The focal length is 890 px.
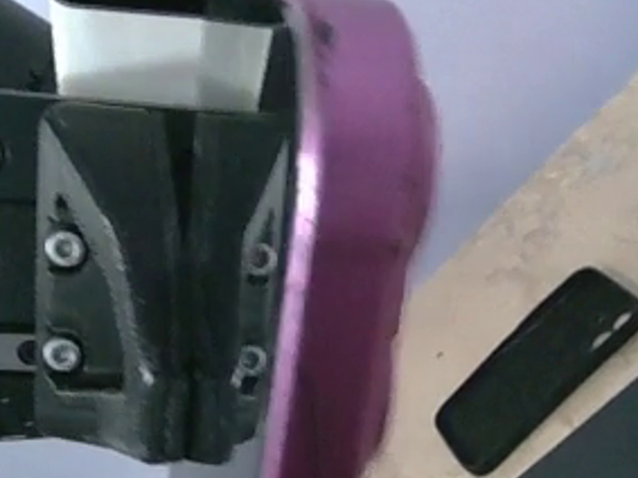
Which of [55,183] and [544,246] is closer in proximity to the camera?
[55,183]

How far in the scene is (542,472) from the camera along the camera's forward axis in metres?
0.514

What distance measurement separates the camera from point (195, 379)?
0.391ft

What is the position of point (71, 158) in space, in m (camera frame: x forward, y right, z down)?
(0.151, -0.042, -0.013)

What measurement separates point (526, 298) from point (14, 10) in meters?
0.467

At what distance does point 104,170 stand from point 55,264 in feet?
0.086

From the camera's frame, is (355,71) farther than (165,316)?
No

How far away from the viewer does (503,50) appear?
29.54 inches

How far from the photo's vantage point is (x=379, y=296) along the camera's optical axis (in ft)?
0.202

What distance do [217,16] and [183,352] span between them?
0.259ft

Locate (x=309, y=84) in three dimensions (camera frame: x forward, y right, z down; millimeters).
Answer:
(63, -1, -11)

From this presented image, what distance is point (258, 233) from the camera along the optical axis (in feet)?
0.469

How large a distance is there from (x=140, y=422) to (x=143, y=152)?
55mm

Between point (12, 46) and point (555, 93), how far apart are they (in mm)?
598

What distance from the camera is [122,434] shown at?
0.423ft

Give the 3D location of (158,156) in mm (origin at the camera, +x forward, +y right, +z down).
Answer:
(155, -28, -14)

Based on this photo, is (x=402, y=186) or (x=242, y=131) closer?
(x=402, y=186)

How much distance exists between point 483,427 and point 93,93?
45.0 cm

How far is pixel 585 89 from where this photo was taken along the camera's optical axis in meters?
0.775

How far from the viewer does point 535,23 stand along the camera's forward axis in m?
0.747

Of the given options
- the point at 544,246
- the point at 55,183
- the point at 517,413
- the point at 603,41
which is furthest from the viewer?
the point at 603,41

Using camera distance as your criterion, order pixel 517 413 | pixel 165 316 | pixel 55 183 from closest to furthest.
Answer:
1. pixel 165 316
2. pixel 55 183
3. pixel 517 413

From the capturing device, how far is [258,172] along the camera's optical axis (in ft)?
0.515
